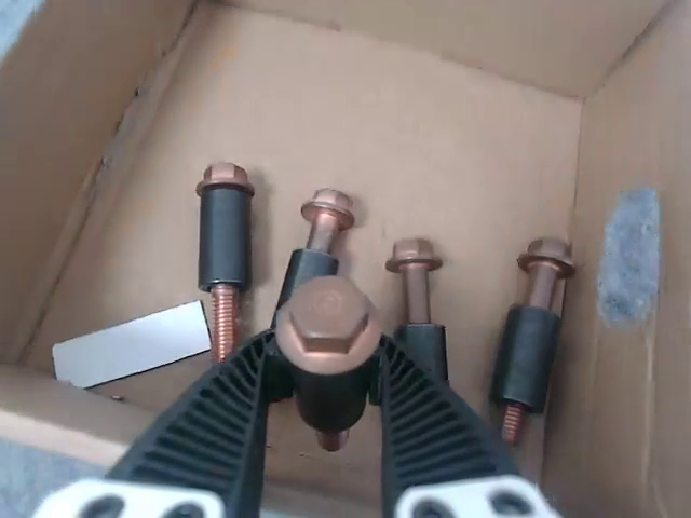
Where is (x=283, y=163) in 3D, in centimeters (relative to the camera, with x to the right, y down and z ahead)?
(-2.9, -3.9, 19.6)

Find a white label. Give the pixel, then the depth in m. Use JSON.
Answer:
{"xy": [133, 343], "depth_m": 0.168}

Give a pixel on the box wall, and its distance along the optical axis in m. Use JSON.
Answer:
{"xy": [583, 362], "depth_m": 0.169}

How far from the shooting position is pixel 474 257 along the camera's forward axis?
0.193 meters

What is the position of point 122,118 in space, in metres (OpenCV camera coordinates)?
(-0.089, -0.054, 0.186)

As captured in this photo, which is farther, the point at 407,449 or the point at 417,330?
the point at 417,330

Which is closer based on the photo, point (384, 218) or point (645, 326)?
point (645, 326)

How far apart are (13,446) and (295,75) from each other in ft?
0.564

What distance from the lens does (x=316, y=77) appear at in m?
0.211

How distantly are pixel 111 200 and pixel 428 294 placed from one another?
123 mm

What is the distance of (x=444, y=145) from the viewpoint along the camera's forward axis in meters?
0.209

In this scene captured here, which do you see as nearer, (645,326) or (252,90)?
(645,326)

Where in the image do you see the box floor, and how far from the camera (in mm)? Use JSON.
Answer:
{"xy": [433, 162], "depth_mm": 205}

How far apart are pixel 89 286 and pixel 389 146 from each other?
0.415ft

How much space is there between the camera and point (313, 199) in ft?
0.578

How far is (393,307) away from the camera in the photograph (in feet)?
0.598

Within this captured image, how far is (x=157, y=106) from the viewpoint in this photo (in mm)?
195

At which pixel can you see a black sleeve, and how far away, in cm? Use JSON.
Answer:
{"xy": [330, 401], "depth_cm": 11.6}

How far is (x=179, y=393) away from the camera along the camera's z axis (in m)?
0.166

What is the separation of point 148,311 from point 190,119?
7.9 centimetres

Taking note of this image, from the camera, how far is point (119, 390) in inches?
6.47
